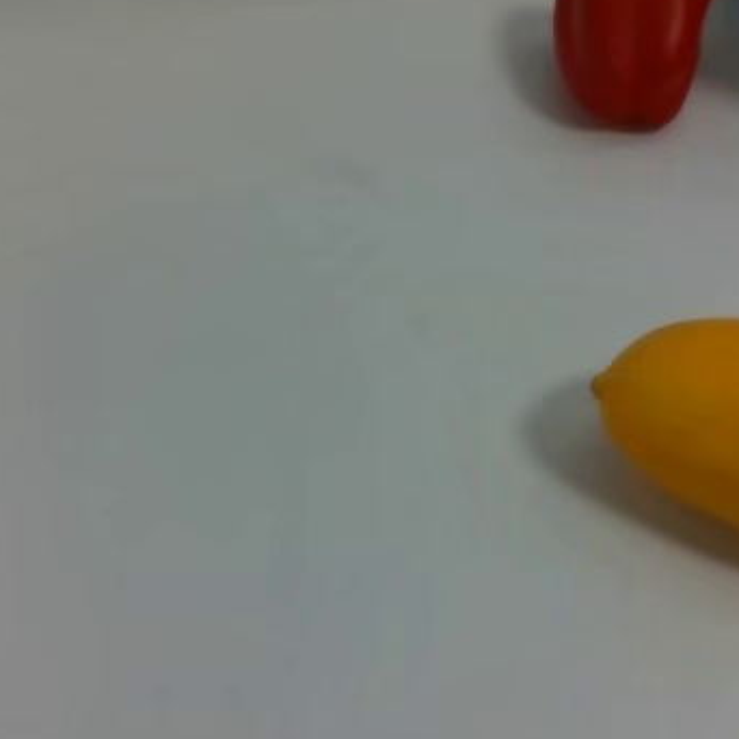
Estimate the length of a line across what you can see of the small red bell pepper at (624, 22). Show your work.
True size ≈ 6.5 cm
Endpoints: (553, 7), (701, 40)
Size in pixels = √((701 - 553)² + (40 - 7)²) = 152 px
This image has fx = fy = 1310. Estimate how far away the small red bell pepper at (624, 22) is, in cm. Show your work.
Distance from the camera = focal length × true size / size in pixels = 1310 × 6.5 / 152 = 56.0 cm
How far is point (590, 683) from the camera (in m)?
0.39
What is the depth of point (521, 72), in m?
0.59
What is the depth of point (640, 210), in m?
0.53
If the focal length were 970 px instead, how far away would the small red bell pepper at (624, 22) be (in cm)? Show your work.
Distance from the camera = focal length × true size / size in pixels = 970 × 6.5 / 152 = 41.5 cm
